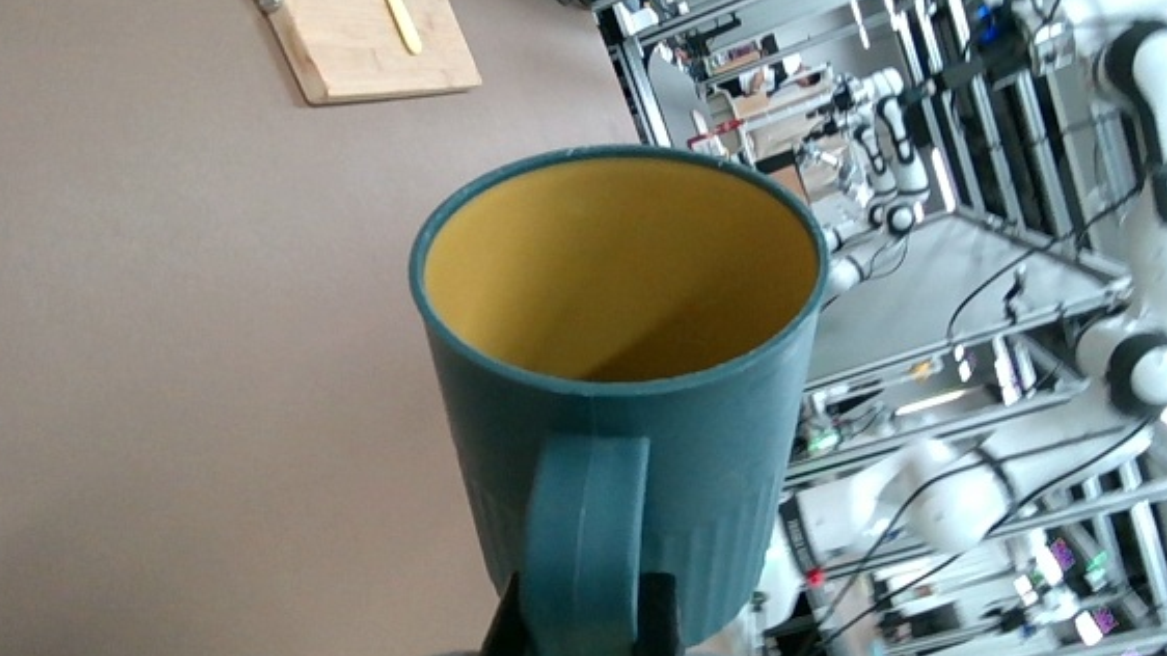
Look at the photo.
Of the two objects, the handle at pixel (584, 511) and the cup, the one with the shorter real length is the handle.
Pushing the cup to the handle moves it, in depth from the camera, closer
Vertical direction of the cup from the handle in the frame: up
